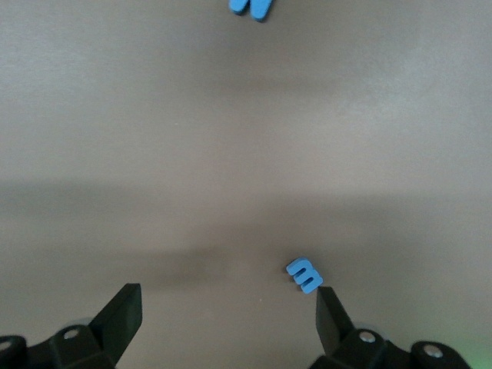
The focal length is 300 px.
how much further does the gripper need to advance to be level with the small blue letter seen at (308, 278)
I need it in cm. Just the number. 14.1
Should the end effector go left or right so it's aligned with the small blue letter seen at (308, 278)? right
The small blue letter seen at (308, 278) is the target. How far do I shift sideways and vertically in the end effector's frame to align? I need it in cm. right 7.2, down 4.4
